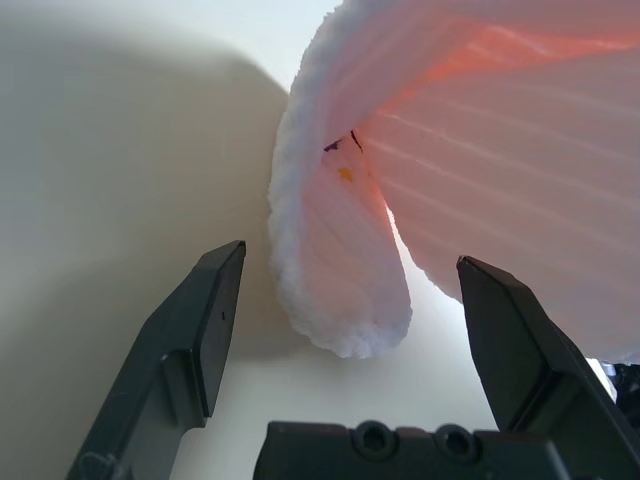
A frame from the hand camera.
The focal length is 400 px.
Find the depth of the surface at 504,376. I need it in centimetres.
9.6 cm, roughly.
How far is the surface at 616,436 away from the surface at 189,418 (centimetres)?
Estimated: 8.4 cm.
Which one is closer to the lens, the surface at 325,429 or the surface at 180,303, in this image?
Should be the surface at 325,429.
distance camera the surface at 616,436
I need it in centimetres.
6.8 cm from the camera.
depth from camera for the surface at 570,436
I need it in centimetres.
I'd say 7.9 cm.
Estimate depth: the surface at 572,422. I need it in centimetres.
I'd estimate 7.8 cm.
how far is the surface at 570,436 from the surface at 325,429 in real life
I need it in centimetres.
That's roughly 5.3 cm.
What's the as-the-crow-flies distance from the surface at 572,422 to the surface at 504,376 (centimetres)?
It's about 1.9 cm.
